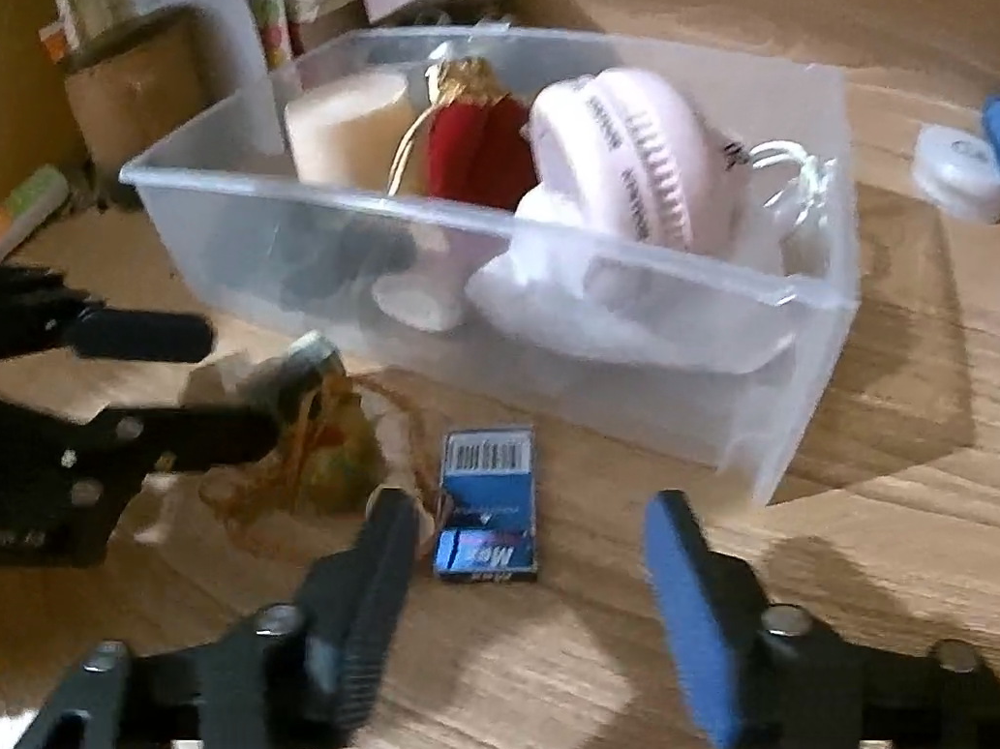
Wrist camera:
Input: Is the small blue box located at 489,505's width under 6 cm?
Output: yes
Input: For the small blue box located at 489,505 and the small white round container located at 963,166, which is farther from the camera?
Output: small white round container
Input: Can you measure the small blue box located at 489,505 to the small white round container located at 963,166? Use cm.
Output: 29.8
